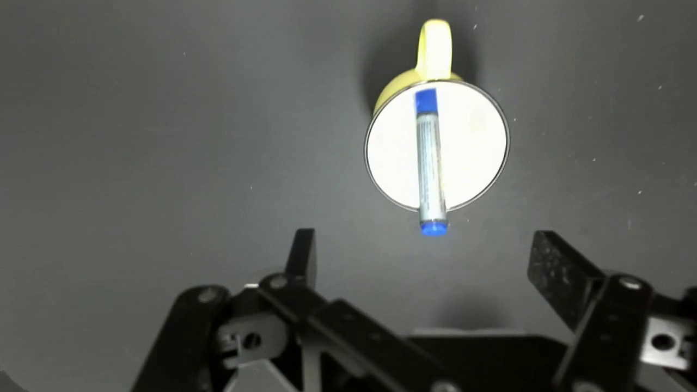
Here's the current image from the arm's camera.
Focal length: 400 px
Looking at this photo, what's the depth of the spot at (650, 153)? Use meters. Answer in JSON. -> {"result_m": 0.352}
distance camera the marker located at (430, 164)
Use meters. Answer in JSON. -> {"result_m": 0.281}
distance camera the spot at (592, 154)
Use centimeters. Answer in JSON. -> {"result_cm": 35.6}
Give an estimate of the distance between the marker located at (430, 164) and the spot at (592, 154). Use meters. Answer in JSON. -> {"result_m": 0.177}
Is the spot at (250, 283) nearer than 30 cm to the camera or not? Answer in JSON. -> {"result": false}
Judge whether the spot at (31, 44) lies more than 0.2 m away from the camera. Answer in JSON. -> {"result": true}
